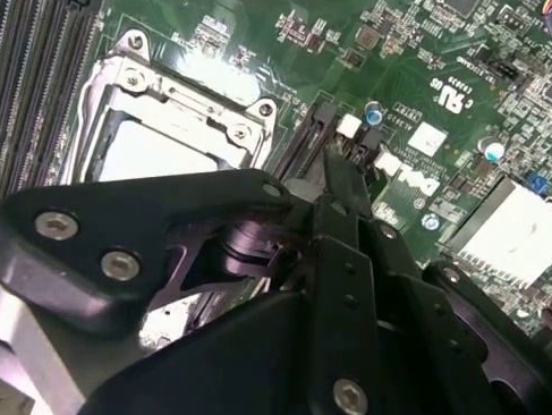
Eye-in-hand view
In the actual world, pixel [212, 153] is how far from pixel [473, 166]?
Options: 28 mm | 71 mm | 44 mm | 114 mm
114 mm
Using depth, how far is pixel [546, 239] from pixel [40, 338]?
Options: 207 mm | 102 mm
207 mm
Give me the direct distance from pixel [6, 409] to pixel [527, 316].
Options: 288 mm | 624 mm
288 mm
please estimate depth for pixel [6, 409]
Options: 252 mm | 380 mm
252 mm
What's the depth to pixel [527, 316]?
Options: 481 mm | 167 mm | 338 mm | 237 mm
237 mm
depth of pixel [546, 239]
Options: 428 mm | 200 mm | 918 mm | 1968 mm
200 mm
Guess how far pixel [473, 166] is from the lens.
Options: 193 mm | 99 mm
193 mm
